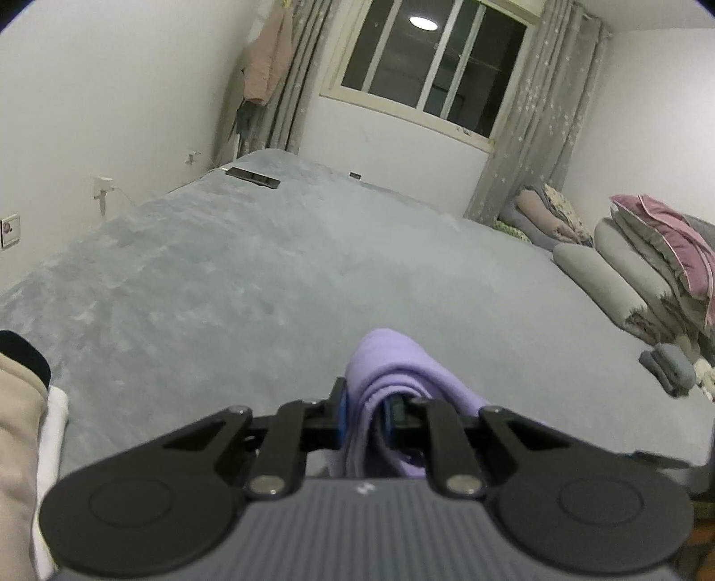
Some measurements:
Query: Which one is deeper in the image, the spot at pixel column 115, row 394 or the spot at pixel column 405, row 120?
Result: The spot at pixel column 405, row 120
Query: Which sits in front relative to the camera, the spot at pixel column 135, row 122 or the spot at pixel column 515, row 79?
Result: The spot at pixel column 135, row 122
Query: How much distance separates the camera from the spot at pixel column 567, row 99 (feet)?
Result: ~6.6 feet
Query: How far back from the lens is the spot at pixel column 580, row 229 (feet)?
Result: ~6.1 feet
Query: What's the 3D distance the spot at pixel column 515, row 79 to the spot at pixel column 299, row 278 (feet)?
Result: ~9.1 feet
